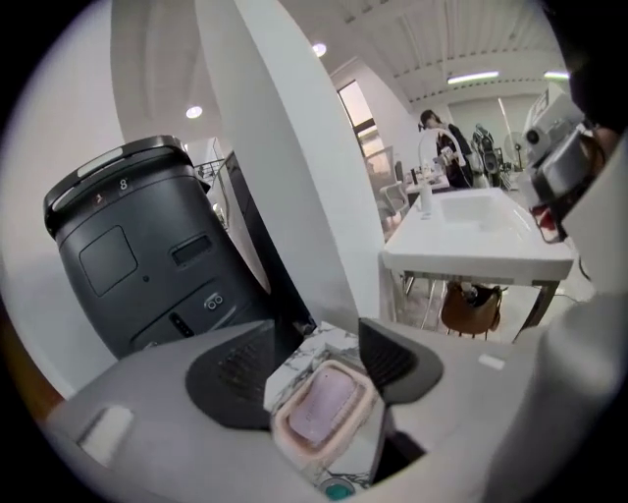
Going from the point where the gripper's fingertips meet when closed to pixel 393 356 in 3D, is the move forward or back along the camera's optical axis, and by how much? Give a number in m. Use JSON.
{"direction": "back", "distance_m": 0.055}

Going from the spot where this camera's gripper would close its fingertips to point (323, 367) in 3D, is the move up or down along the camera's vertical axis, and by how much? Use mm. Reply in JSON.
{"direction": "down", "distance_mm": 117}

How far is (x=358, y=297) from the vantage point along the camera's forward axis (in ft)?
1.030

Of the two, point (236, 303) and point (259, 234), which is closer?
point (236, 303)

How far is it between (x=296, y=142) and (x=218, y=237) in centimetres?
37.3

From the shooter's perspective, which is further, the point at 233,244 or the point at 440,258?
the point at 233,244

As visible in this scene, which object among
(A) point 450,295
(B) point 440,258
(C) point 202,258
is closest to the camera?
(B) point 440,258

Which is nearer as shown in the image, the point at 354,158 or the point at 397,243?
the point at 354,158

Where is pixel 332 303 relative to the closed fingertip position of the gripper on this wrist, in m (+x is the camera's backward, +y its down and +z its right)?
(-0.260, 0.085, 0.035)

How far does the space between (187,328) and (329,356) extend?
0.389 m

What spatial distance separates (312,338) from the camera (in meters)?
0.217

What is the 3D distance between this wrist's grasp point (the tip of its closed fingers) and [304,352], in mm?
136

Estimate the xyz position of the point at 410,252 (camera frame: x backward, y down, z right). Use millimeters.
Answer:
(-320, 8, 227)

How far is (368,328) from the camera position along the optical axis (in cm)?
7.9

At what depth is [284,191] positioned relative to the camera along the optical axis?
0.270 meters

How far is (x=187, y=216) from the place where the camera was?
0.336 m

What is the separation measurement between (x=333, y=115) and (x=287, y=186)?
0.191 m

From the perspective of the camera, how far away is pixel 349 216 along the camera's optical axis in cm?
28.5

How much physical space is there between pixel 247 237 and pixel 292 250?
1.551ft

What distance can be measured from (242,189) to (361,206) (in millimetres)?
529

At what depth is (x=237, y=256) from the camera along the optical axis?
1.571ft

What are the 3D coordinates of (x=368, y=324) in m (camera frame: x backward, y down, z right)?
(-0.080, 0.045, 0.031)

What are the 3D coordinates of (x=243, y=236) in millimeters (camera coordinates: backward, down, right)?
(-752, -72, -388)

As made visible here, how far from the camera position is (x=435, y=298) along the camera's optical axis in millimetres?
870

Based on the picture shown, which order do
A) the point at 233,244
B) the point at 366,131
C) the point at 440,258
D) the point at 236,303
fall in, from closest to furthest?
the point at 440,258 → the point at 236,303 → the point at 233,244 → the point at 366,131

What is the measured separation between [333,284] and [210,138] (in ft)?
22.511

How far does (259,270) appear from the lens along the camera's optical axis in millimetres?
788
